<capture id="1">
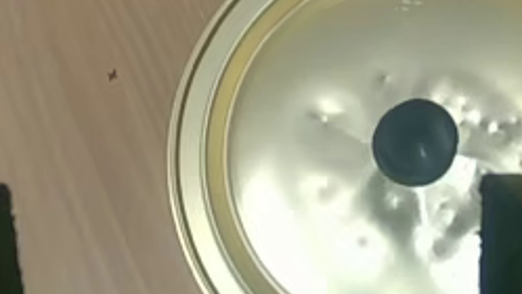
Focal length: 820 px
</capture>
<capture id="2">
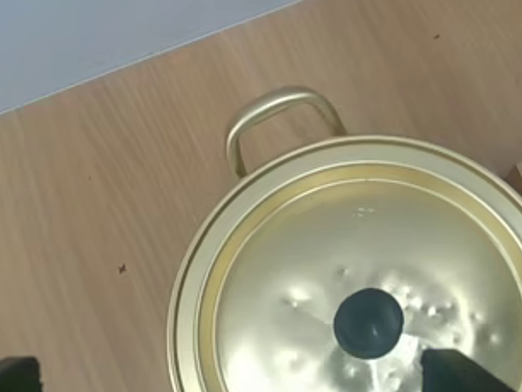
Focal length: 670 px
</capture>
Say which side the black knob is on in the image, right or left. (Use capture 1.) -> Right
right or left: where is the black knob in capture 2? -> Right
